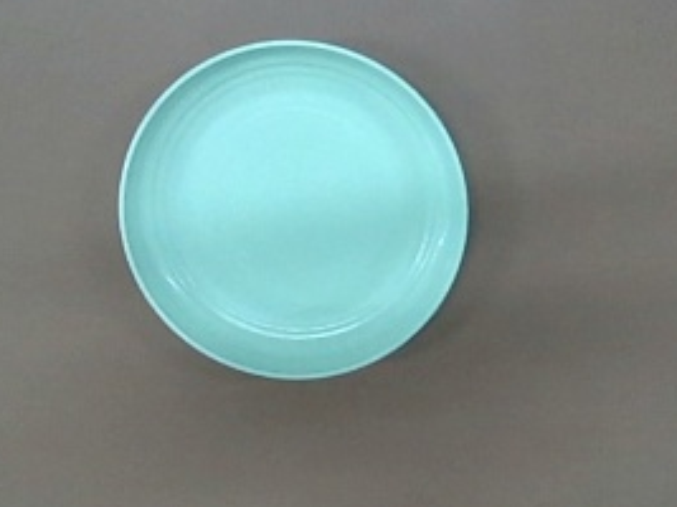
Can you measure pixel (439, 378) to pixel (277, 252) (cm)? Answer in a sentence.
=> The distance separating pixel (439, 378) and pixel (277, 252) is roughly 12.7 cm.
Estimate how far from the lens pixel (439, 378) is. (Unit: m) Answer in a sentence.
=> The z-distance from the camera to pixel (439, 378) is 0.608 m.
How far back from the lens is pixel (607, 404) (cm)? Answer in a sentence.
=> The camera is separated from pixel (607, 404) by 60.9 cm.
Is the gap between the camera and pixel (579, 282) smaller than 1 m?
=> Yes.
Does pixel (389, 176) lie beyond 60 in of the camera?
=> No.
